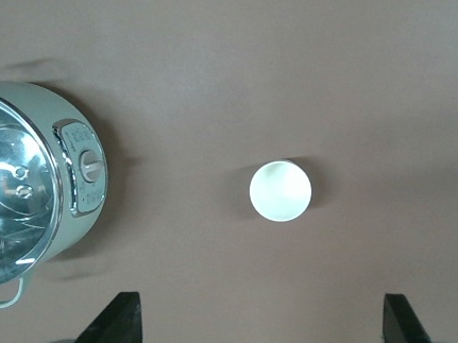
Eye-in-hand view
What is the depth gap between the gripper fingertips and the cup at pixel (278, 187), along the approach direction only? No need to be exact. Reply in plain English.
0.36 metres forward.
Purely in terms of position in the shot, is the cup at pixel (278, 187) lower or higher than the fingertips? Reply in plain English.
In the shot, the cup at pixel (278, 187) appears higher than the fingertips.
